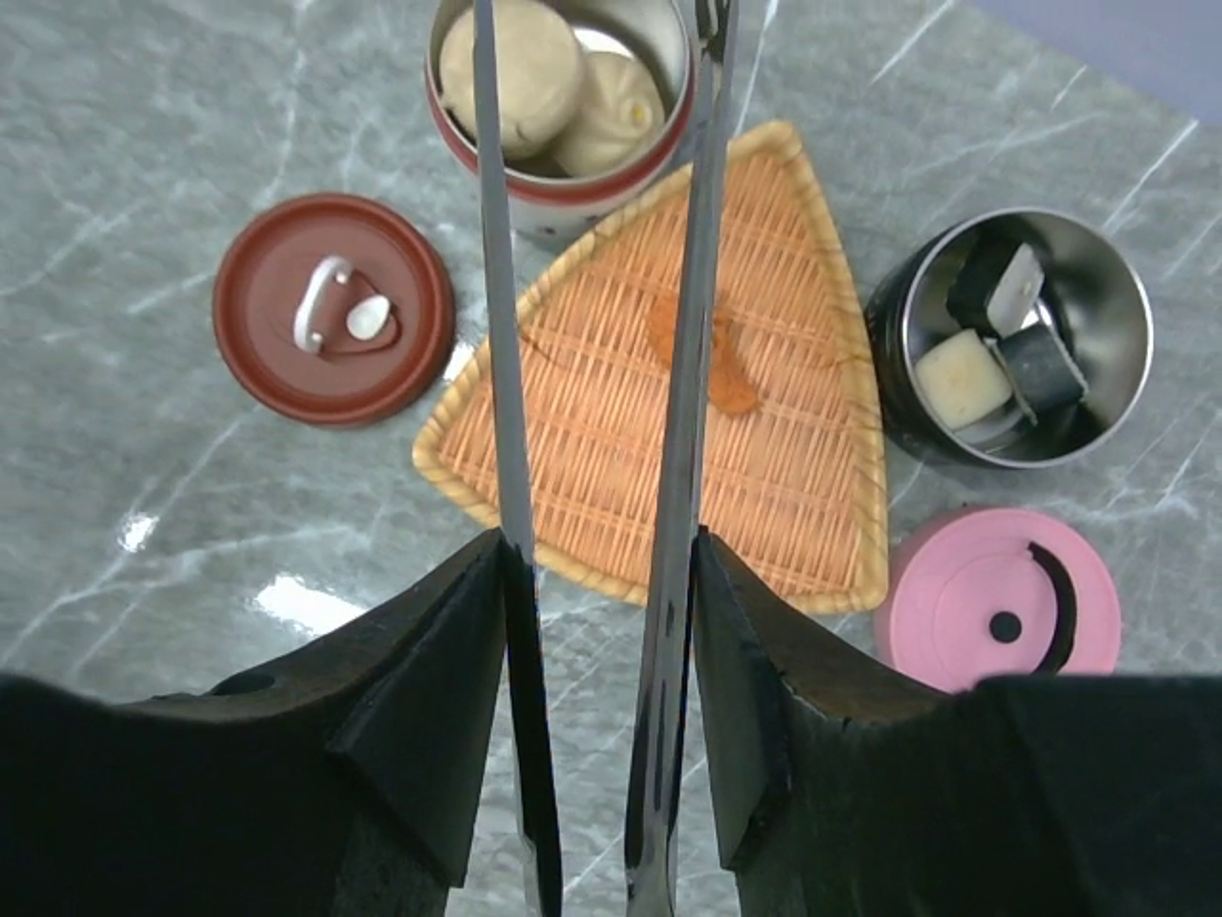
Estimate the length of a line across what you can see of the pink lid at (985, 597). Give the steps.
Physical size ≈ 12.2 cm
Opposite edges: (879, 610), (1112, 582)
Apparent size = √((1112 − 879)² + (610 − 582)²) = 235 px
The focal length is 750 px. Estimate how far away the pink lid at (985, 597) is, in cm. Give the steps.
Depth = focal length × physical size ÷ apparent size = 750 × 12.2 ÷ 235 = 38.9 cm
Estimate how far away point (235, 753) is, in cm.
4.8
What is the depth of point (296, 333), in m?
0.340
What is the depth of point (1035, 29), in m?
0.400
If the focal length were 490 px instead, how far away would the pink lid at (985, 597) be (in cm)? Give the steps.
Depth = focal length × physical size ÷ apparent size = 490 × 12.2 ÷ 235 = 25.4 cm
